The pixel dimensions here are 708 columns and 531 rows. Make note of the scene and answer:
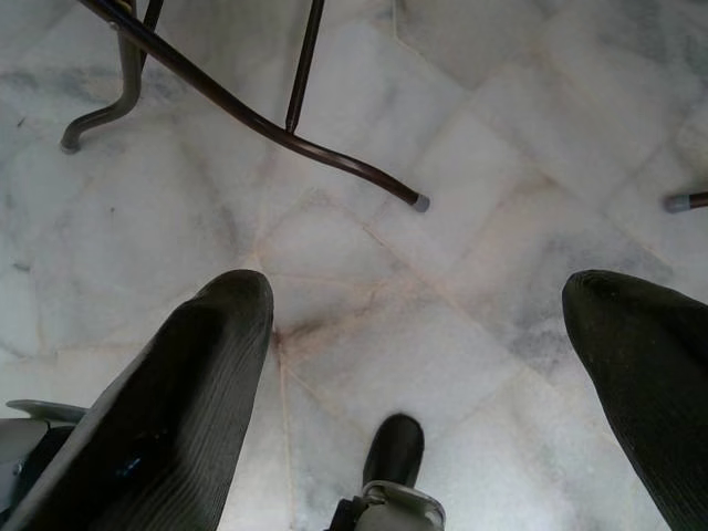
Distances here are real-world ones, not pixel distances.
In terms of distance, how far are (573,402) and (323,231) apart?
43.9 centimetres

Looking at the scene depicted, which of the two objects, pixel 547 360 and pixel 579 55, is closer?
pixel 547 360

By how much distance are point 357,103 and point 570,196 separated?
1.240 ft

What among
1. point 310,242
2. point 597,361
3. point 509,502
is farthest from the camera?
point 310,242

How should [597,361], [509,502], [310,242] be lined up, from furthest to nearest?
[310,242]
[509,502]
[597,361]

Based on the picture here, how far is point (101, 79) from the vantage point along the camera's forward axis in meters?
0.851

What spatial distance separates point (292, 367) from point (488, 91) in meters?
0.558

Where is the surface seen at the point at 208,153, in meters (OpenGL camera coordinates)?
(-0.255, 0.202, -0.781)

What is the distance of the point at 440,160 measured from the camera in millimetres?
725

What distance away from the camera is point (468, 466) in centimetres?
61.9

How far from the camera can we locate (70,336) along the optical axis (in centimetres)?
73.8

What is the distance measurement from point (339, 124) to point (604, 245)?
461 millimetres

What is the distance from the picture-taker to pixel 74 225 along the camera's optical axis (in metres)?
0.789

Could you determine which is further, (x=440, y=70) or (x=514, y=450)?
(x=440, y=70)

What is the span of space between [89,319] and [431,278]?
0.563 metres

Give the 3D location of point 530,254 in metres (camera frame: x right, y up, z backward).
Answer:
(0.266, 0.021, -0.677)

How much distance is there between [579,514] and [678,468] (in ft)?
2.133

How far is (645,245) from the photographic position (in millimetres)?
668

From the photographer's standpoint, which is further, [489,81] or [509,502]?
[489,81]

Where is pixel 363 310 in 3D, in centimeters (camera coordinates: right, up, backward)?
(1.4, -6.3, -68.2)

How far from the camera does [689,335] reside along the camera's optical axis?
64 mm

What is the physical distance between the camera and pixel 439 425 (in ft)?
2.081

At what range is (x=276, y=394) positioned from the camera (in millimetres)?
666
